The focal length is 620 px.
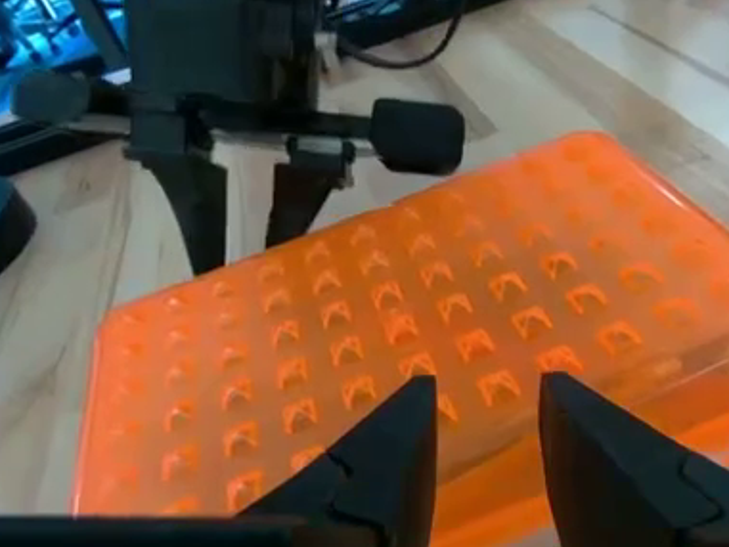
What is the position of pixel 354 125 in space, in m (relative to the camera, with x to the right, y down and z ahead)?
(-0.003, -0.063, 0.268)

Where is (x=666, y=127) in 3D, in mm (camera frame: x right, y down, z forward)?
(167, -81, 328)

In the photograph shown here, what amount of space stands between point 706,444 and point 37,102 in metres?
0.27

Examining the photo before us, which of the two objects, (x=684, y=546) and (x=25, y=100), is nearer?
(x=684, y=546)

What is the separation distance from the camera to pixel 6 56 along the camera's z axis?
392.2 cm

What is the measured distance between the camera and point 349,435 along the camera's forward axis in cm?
8.0

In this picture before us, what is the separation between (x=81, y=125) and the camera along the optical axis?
0.920 feet

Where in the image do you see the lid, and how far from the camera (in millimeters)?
[467, 329], 170 millimeters

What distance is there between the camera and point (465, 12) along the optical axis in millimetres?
553

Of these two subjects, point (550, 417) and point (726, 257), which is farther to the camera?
point (726, 257)

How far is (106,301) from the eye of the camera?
0.37 meters

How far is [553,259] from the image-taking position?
180mm

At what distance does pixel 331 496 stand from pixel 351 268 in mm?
144

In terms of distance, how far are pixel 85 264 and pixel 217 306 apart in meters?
0.23

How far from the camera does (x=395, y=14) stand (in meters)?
0.55

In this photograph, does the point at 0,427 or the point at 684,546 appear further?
the point at 0,427

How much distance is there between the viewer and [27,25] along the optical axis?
389.2 cm

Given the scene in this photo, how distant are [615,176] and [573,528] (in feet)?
0.49
